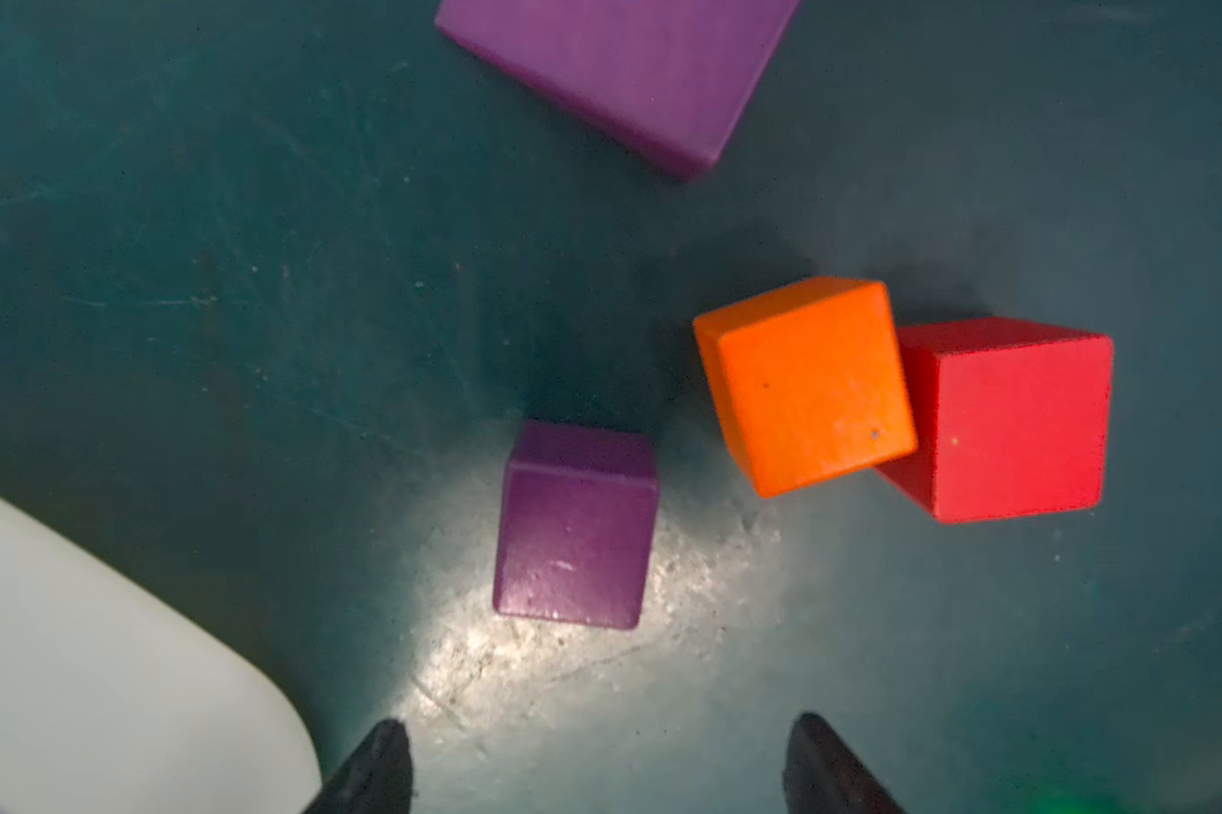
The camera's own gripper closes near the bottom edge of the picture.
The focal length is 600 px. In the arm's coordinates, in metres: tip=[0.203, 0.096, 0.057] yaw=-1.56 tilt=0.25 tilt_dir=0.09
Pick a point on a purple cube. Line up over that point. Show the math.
Purple cube: at (577, 527)
Where the gripper would land: (591, 600)
Error right in the image ≈ -0.003 m
Error up in the image ≈ 0.029 m
Image right, in the arm's axes = (cos(yaw), sin(yaw)) = (cos(-1.56), sin(-1.56)) = (0.011, -1.000)
Image up, in the arm's axes = (-sin(yaw), cos(yaw)) = (1.000, 0.011)
Move = error right × image right + error up × image up = -0.003 × (0.011, -1.000) + 0.029 × (1.000, 0.011) = (0.029, 0.003) m
Goal = tip + move = (0.203, 0.096) + (0.029, 0.003) = (0.232, 0.099) m
Length of the move = √(0.029² + 0.003²) = 0.029 m
Already lined up (within 0.02 m)? 0.029 ≥ 0.02, so no
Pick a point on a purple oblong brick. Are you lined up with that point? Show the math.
Purple oblong brick: at (617, 41)
Where the gripper would land: (591, 600)
Error right in the image ≈ 0.003 m
Error up in the image ≈ 0.108 m
Image right, in the arm's axes = (cos(yaw), sin(yaw)) = (cos(-1.56), sin(-1.56)) = (0.011, -1.000)
Image up, in the arm's axes = (-sin(yaw), cos(yaw)) = (1.000, 0.011)
Move = error right × image right + error up × image up = 0.003 × (0.011, -1.000) + 0.108 × (1.000, 0.011) = (0.108, -0.002) m
Goal = tip + move = (0.203, 0.096) + (0.108, -0.002) = (0.311, 0.094) m
Length of the move = √(0.108² + (-0.002)²) = 0.108 m
Lined up (within 0.02 m)? 0.108 ≥ 0.02, so no
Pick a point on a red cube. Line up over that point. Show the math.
Red cube: at (1006, 417)
Where the gripper would land: (591, 600)
Error right in the image ≈ 0.072 m
Error up in the image ≈ 0.049 m
Image right, in the arm's axes = (cos(yaw), sin(yaw)) = (cos(-1.56), sin(-1.56)) = (0.011, -1.000)
Image up, in the arm's axes = (-sin(yaw), cos(yaw)) = (1.000, 0.011)
Move = error right × image right + error up × image up = 0.072 × (0.011, -1.000) + 0.049 × (1.000, 0.011) = (0.050, -0.071) m
Goal = tip + move = (0.203, 0.096) + (0.050, -0.071) = (0.253, 0.025) m
Length of the move = √(0.050² + (-0.071)²) = 0.087 m
Already lined up (within 0.02 m)? 0.087 ≥ 0.02, so no
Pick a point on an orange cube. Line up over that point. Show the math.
Orange cube: at (807, 386)
Where the gripper would land: (591, 600)
Error right in the image ≈ 0.037 m
Error up in the image ≈ 0.054 m
Image right, in the arm's axes = (cos(yaw), sin(yaw)) = (cos(-1.56), sin(-1.56)) = (0.011, -1.000)
Image up, in the arm's axes = (-sin(yaw), cos(yaw)) = (1.000, 0.011)
Move = error right × image right + error up × image up = 0.037 × (0.011, -1.000) + 0.054 × (1.000, 0.011) = (0.054, -0.036) m
Goal = tip + move = (0.203, 0.096) + (0.054, -0.036) = (0.257, 0.060) m
Length of the move = √(0.054² + (-0.036)²) = 0.065 m
Already lined up (within 0.02 m)? 0.065 ≥ 0.02, so no
